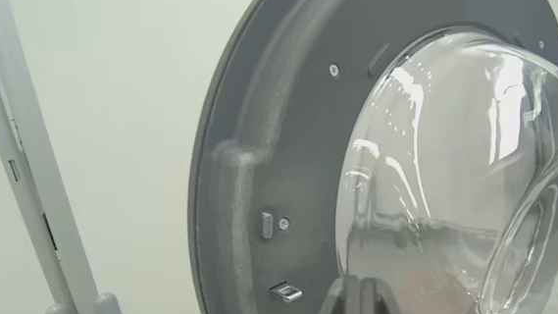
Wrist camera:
1. How far is the spot at (x=27, y=51) from me, looking through this camera, in cm? Tell me briefly.
Somewhere near 88.6 cm.
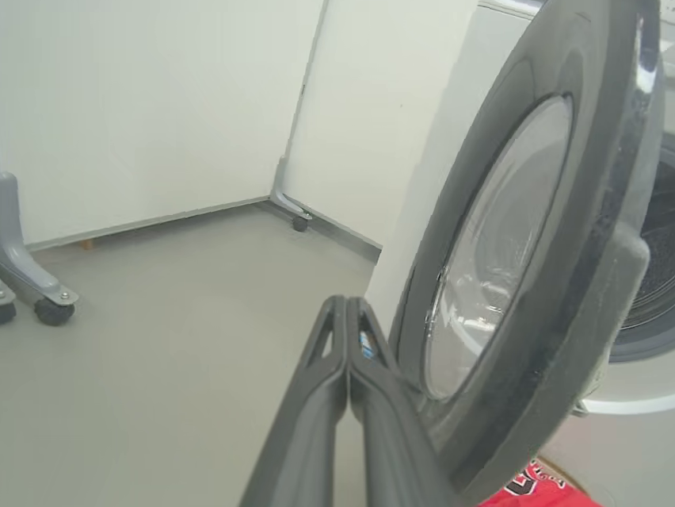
2. How far is the spot at (x=318, y=257) from me, looking through this camera, in cm? Tell me briefly.
Somewhere near 118.0 cm.
